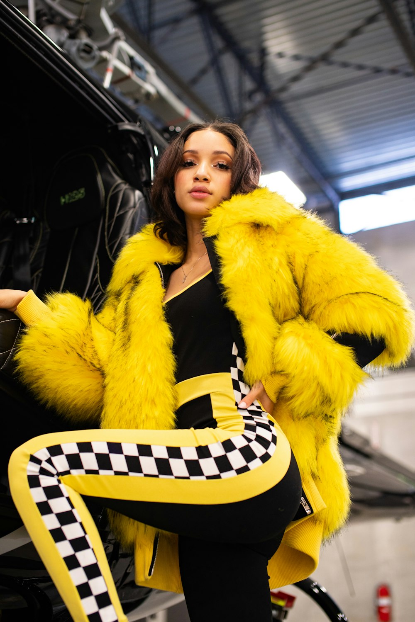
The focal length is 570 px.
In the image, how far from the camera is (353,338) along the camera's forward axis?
1.28 m

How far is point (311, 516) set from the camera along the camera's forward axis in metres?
1.33

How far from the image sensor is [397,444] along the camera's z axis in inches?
276

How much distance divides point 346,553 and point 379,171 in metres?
6.09

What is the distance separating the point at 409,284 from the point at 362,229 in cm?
136

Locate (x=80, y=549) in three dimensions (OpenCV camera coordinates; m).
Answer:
(-0.23, 0.43, 1.01)

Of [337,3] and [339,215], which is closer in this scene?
[337,3]

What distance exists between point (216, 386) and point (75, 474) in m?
0.37

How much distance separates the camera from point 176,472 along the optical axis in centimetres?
111

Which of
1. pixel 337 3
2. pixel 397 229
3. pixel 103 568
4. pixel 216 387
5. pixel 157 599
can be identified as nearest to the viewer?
pixel 103 568

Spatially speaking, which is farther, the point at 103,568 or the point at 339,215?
the point at 339,215

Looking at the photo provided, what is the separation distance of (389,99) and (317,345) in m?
7.06

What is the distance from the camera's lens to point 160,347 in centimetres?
137

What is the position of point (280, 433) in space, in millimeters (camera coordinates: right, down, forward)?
(163, 273, 1255)

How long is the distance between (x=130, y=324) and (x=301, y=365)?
1.54 feet

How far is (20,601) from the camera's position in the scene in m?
1.28

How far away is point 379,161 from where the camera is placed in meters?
8.77

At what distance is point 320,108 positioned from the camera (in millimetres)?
7516

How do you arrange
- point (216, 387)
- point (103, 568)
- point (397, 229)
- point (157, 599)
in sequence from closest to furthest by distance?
point (103, 568) < point (216, 387) < point (157, 599) < point (397, 229)

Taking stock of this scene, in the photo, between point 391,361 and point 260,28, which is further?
point 260,28

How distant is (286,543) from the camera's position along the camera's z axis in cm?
134

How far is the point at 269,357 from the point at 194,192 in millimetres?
551

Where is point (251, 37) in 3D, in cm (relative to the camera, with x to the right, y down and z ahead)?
(49, -306, 630)
